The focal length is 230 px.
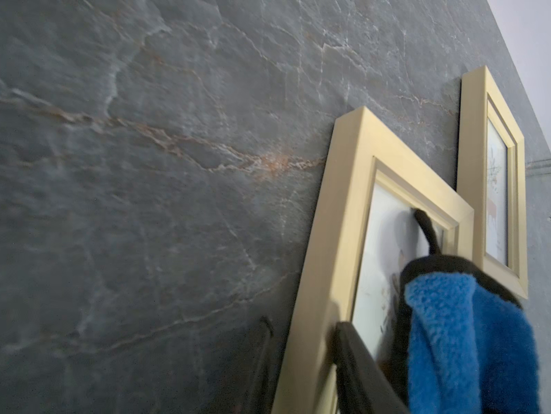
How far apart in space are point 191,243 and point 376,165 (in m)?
0.095

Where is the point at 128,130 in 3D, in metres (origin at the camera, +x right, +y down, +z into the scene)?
(-0.049, -0.024, 0.081)

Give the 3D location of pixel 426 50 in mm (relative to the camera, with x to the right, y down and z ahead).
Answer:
(135, -131, 194)

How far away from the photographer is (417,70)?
18.3cm

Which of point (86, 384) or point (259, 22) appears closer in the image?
point (86, 384)

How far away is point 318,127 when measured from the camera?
0.402 ft

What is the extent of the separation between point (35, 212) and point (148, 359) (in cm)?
5.3

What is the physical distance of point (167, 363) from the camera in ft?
0.269

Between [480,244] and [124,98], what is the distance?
0.800ft

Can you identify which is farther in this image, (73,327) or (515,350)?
(515,350)

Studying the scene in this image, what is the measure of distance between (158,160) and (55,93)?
0.031 metres

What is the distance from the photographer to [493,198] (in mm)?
232

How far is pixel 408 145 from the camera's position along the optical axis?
0.167m

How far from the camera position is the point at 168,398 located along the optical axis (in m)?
0.082

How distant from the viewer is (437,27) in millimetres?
212

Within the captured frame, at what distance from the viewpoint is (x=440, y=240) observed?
0.164m

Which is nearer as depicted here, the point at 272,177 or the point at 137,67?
the point at 137,67

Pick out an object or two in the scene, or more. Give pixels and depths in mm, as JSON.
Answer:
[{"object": "rail", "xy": [324, 251], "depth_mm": 103}, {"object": "bench", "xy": [142, 179], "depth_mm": 82}]
